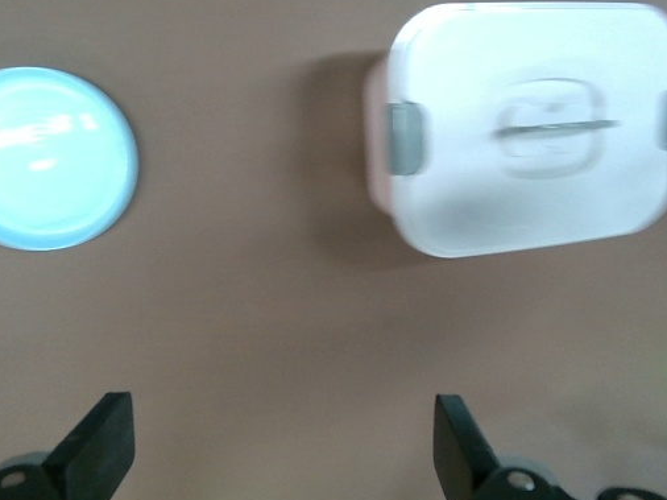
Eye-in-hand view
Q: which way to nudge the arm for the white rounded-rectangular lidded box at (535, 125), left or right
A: right
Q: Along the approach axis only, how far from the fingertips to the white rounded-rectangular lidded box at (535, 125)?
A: 349 mm
